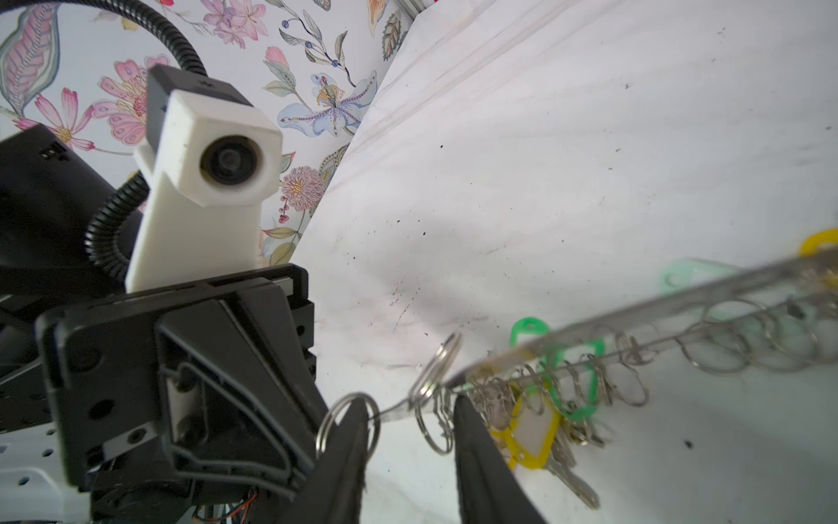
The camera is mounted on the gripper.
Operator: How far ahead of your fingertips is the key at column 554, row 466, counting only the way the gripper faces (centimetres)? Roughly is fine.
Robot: 3 cm from the fingertips.
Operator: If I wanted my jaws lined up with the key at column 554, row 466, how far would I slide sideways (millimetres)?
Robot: About 79 mm to the right.
